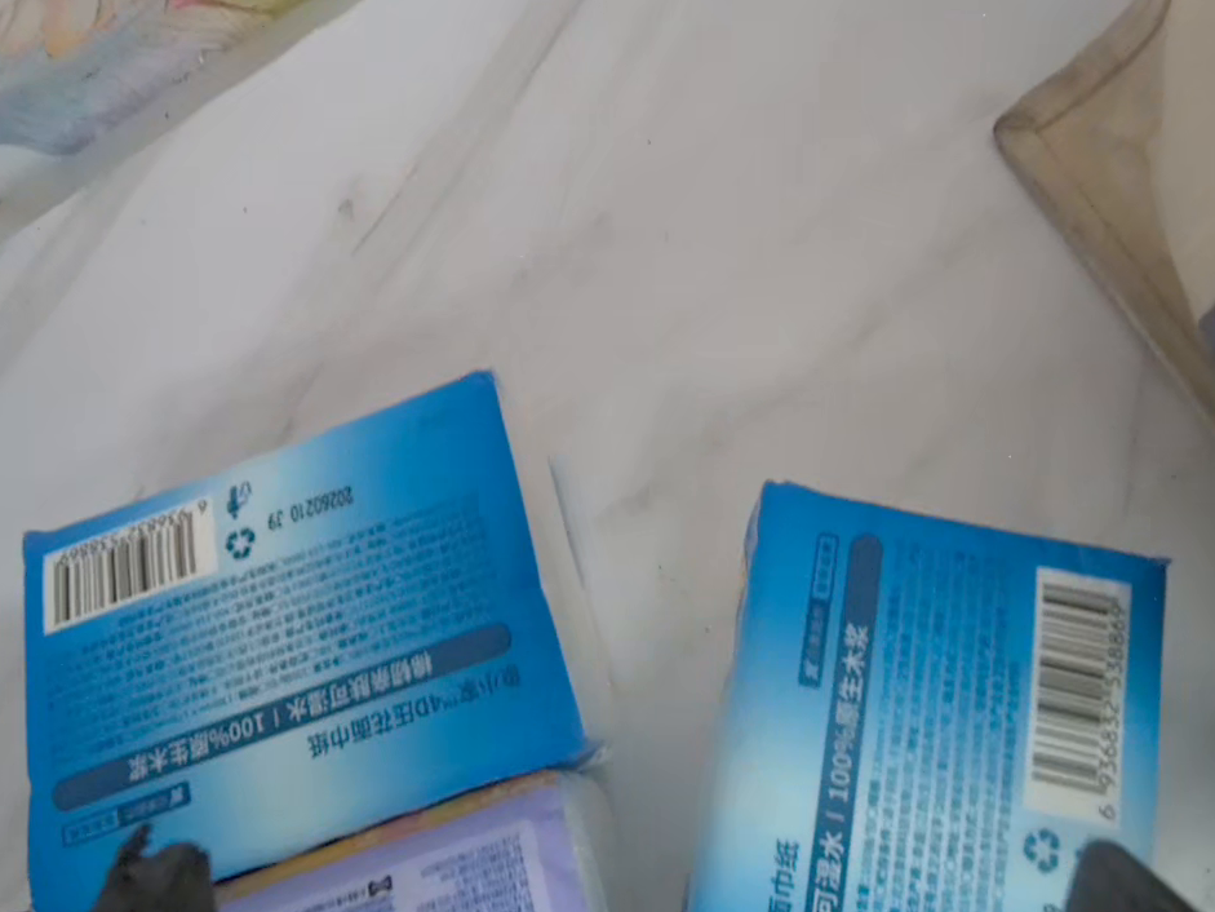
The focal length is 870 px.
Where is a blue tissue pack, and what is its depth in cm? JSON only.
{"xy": [297, 658], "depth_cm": 20.3}
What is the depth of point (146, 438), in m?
0.305
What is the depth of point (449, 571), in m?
0.205
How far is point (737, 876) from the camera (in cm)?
17.7
